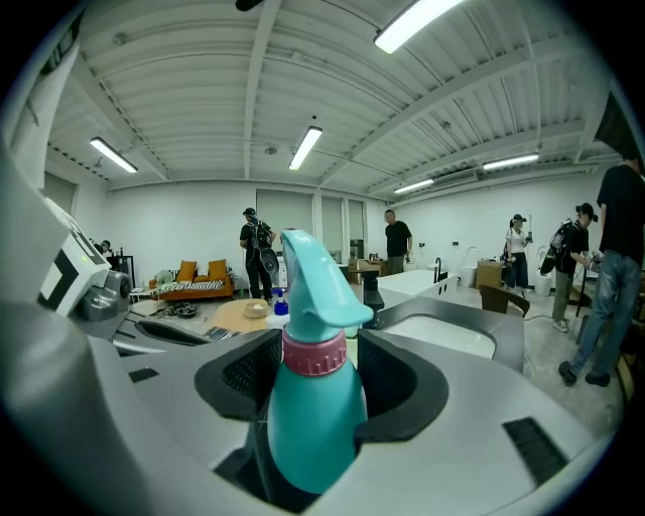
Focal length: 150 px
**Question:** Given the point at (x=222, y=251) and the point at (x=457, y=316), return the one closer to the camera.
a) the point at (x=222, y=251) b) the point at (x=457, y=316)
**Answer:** b) the point at (x=457, y=316)

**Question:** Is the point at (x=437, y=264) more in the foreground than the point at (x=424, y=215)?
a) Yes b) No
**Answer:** a) Yes

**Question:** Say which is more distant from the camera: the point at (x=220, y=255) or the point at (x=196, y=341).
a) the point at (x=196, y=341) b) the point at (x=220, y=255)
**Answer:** b) the point at (x=220, y=255)

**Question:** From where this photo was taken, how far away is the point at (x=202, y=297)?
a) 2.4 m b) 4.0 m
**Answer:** a) 2.4 m

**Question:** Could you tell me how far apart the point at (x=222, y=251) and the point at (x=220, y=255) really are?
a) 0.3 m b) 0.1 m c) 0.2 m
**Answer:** b) 0.1 m

